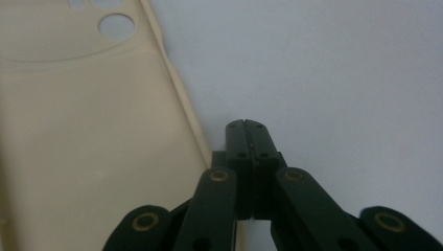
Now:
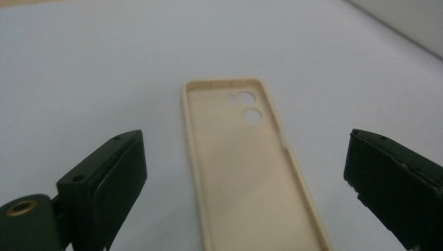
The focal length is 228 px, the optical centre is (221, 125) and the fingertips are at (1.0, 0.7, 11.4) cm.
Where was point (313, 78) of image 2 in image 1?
out of view
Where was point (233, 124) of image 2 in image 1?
[81, 45]
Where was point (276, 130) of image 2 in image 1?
[157, 46]
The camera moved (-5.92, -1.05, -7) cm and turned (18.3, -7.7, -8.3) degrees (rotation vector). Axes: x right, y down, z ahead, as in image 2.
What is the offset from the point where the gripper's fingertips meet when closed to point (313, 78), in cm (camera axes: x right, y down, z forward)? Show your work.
Match in image 1: out of view, so can't triangulate
Depth: about 25.9 cm
Right of the camera = (x - centre x) * depth / focal length = (313 - 221) * 25.9 / 228 = 10.5 cm
Down from the camera = (y - centre y) * depth / focal length = (78 - 125) * 25.9 / 228 = -5.3 cm
From the fingertips = (right, down, depth) - fingertips = (10.5, -5.3, 25.9) - (1.0, 0.7, 11.4) = (9.5, -6.0, 14.5) cm
Between the fingers? no
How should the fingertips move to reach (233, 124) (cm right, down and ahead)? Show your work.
Match in image 1: (81, 45)
Lens distortion: small
Without the rotation = (81, 45) rotated by (-18.3, 7.7, 8.3) degrees = (134, 109)
Shift in x = 134 - 233 = -99 px
Pixels from centre = 134 - 221 = -87 px
Depth = (focal length * move right - pixels from centre * move ahead) / shift = (228 * (-5.92) - (-87) * (-7)) / (-99) = (-1349.76 - 609) / (-99) = -1958.76 / (-99) = 19.8 cm
Right of the camera = (x - centre x) * depth / focal length = (233 - 221) * 19.8 / 228 = 1.0 cm
Down from the camera = (y - centre y) * depth / focal length = (124 - 125) * 19.8 / 228 = -0.1 cm
From the fingertips = (right, down, depth) - fingertips = (1.0, -0.1, 19.8) - (1.0, 0.7, 11.4) = (0.0, -0.8, 8.4) cm
Between the fingers? no
